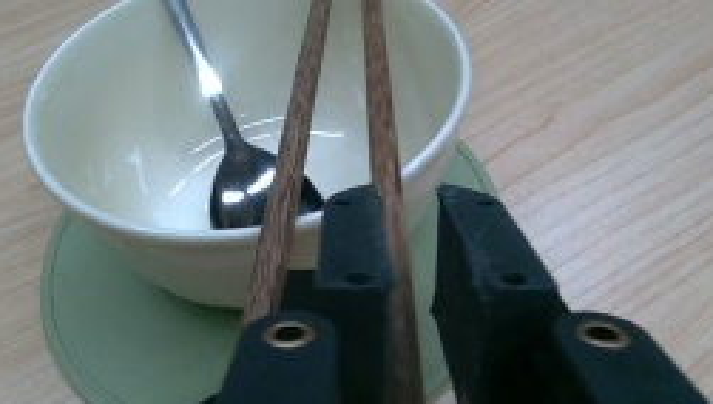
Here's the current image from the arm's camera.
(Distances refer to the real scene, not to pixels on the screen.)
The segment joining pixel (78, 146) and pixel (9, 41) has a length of 18.0 cm.
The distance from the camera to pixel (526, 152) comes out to 24.2 cm.
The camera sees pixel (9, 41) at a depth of 31.6 cm.
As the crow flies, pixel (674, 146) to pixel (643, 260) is 6.0 cm.
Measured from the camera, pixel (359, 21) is 20.9 cm away.
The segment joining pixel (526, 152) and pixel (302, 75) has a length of 11.9 cm.
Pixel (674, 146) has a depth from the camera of 24.0 cm.
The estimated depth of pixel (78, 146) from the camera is 18.0 cm.
